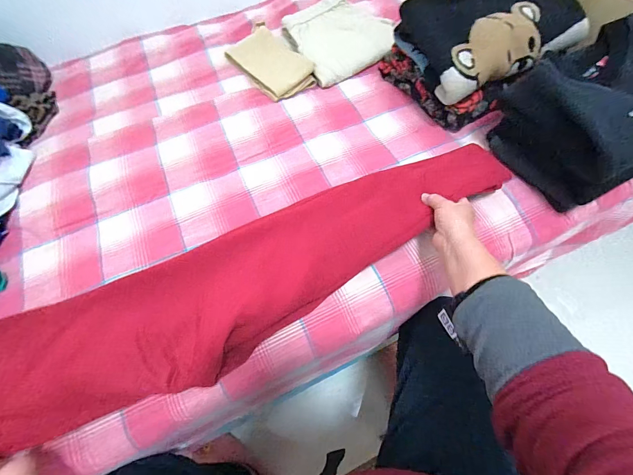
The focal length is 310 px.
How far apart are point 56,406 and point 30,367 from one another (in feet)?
0.214

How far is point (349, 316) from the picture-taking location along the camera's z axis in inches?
19.58

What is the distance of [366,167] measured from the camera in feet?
2.038

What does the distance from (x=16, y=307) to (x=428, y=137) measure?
821mm

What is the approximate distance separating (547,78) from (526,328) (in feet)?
1.341

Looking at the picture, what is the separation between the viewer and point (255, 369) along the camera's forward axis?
0.470m

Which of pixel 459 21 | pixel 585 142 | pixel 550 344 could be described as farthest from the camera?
pixel 459 21

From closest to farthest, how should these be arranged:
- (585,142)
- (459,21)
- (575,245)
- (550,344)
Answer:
(550,344) < (585,142) < (459,21) < (575,245)

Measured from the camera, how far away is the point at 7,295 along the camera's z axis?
0.543 metres

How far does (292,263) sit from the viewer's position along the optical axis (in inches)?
18.64

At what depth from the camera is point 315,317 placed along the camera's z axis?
0.493 meters

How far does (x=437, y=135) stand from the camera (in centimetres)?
65.9

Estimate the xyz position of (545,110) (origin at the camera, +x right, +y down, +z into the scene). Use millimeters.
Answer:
(372, -206, 506)

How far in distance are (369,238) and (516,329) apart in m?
0.230

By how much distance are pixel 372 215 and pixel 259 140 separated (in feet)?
1.034

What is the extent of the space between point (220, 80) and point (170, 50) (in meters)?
0.199

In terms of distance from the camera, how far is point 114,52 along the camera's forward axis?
0.837 m

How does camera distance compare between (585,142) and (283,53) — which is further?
(283,53)

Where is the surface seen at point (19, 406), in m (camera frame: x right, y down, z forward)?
(-0.376, 0.214, 0.396)

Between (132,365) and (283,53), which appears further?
(283,53)

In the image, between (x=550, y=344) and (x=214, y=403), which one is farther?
(x=214, y=403)

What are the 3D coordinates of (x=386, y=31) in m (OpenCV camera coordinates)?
(0.179, -0.525, 0.796)

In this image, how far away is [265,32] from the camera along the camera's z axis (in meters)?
0.782
